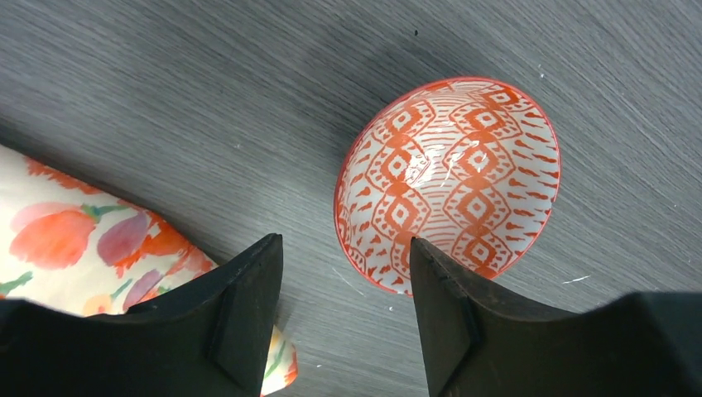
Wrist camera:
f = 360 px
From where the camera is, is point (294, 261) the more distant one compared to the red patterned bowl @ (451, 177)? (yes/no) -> yes
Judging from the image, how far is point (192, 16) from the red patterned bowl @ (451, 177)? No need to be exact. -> ~0.15 m
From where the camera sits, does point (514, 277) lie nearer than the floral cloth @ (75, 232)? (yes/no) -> no
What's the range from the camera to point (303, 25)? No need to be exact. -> ~0.18 m
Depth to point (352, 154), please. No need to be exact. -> ~0.16 m
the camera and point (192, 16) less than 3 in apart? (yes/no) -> no
